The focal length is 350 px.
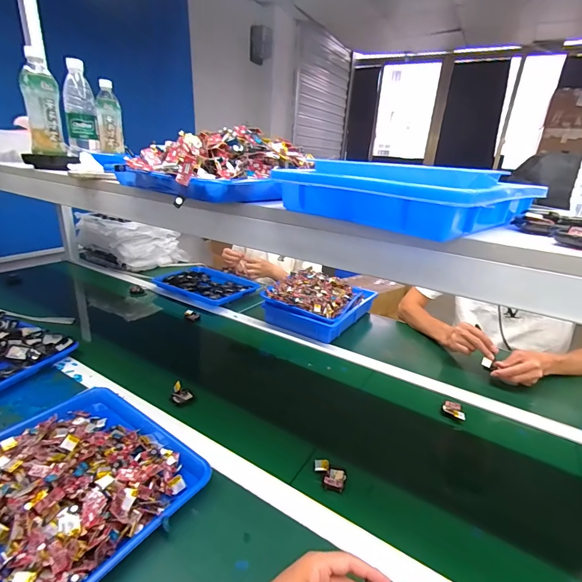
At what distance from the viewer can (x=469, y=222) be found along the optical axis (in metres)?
0.298

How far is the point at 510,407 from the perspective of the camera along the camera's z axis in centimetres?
77.2

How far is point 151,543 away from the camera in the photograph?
1.390 ft

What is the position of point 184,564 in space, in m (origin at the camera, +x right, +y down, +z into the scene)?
(-0.128, 0.329, 0.415)

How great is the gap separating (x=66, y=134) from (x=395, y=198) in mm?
790

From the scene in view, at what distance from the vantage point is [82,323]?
1.551 metres

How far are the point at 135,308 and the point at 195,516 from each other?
1.072 m

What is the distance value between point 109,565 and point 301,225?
1.473 ft

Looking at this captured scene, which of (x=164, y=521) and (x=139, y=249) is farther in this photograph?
(x=139, y=249)

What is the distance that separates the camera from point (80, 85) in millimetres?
755

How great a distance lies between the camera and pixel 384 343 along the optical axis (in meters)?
1.039

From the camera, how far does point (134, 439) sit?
0.562 m

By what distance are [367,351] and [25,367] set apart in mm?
838

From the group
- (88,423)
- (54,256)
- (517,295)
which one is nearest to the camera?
(517,295)

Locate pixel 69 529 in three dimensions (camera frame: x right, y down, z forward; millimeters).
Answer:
(-264, 283, 411)

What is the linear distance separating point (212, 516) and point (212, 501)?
0.84 inches

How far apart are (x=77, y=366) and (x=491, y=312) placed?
1.088 metres

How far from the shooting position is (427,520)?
1.652 feet

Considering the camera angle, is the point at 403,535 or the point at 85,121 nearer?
the point at 403,535

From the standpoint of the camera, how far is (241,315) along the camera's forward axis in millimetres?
1070

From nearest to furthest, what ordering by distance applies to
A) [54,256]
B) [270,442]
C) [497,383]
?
[270,442]
[497,383]
[54,256]

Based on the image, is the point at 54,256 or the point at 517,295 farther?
the point at 54,256

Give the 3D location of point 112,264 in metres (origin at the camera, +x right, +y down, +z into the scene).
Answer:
(-0.743, -0.111, 1.454)
